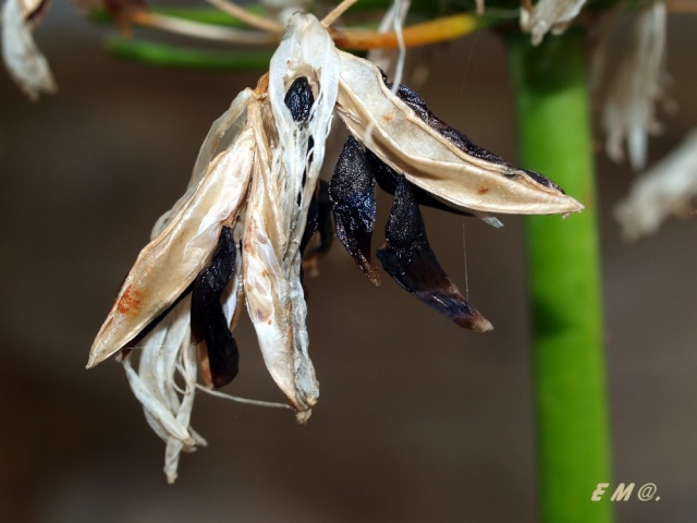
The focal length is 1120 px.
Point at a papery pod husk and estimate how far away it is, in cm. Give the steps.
Position in the image: (179, 247)
Edges: (92, 365), (253, 134)
Size in pixels = sqrt((253 - 92)^2 + (365 - 134)^2) = 282 px
Physical size: about 3.2 cm
Distance from the camera = focal length * physical size / size in pixels = 1120 * 3.2 / 282 = 12.7 cm
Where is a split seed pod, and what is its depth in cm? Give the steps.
Position in the image: (280, 222)
Edges: (127, 366), (428, 113)
Size in pixels = sqrt((428 - 127)^2 + (366 - 113)^2) = 393 px
Physical size: about 4.6 cm
Distance from the camera = focal length * physical size / size in pixels = 1120 * 4.6 / 393 = 13.1 cm
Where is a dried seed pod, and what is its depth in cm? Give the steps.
Position in the image: (437, 149)
Edges: (339, 88), (567, 213)
Size in pixels = sqrt((567 - 339)^2 + (213 - 88)^2) = 260 px
Physical size: about 3.0 cm
Distance from the camera = focal length * physical size / size in pixels = 1120 * 3.0 / 260 = 12.9 cm
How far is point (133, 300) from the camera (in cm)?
12.9
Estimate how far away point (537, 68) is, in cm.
18.5
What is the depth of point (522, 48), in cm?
18.6
